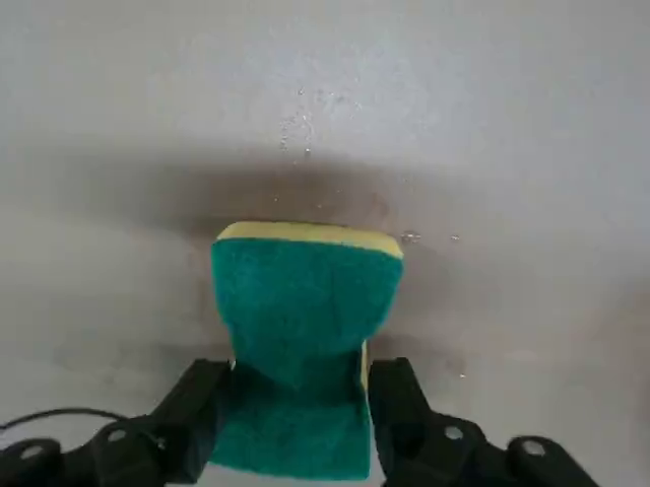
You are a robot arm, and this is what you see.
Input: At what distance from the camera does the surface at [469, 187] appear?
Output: ~164 mm.
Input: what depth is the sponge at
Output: ~139 mm.
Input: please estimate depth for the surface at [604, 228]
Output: ~169 mm.
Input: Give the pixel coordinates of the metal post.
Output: Not in this picture.
